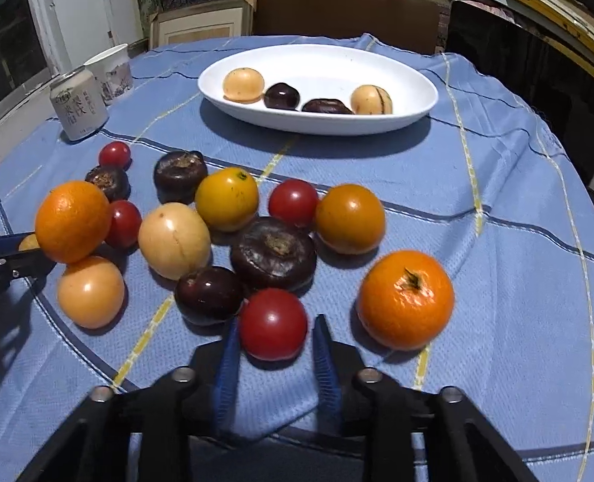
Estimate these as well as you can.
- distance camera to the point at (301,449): 9.5 centimeters.
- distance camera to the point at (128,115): 28.4 centimeters.
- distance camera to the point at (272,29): 104.1 centimeters.
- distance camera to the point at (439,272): 10.9 centimeters.
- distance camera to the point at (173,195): 17.3 centimeters.
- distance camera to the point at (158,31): 108.5 centimeters.
